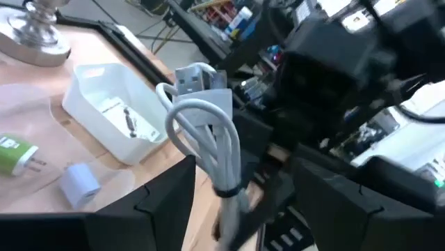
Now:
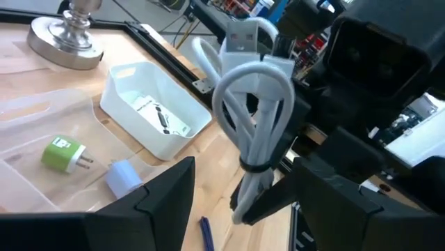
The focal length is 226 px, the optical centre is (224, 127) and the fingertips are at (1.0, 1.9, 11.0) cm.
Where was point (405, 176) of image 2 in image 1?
[354, 175]
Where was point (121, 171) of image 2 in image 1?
[77, 175]
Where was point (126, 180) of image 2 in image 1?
[82, 185]
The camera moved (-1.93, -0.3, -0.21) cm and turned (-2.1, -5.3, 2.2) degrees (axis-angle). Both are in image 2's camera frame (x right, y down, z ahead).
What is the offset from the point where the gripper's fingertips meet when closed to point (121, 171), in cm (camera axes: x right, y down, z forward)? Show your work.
In image 1: (77, 175)
Lens distortion: small, but there's too little parallax to triangulate reliably
Depth by eye ≈ 32.2 cm
Right of the camera = (x - centre x) × depth / focal length = (121 - 224) × 32.2 / 226 = -14.7 cm
Down from the camera = (y - centre y) × depth / focal length = (171 - 127) × 32.2 / 226 = 6.3 cm
Offset = (right, down, depth) - fingertips = (-14.7, 6.3, 32.2) - (1.0, 1.9, 11.0) = (-15.7, 4.4, 21.2) cm
Between the fingers? no
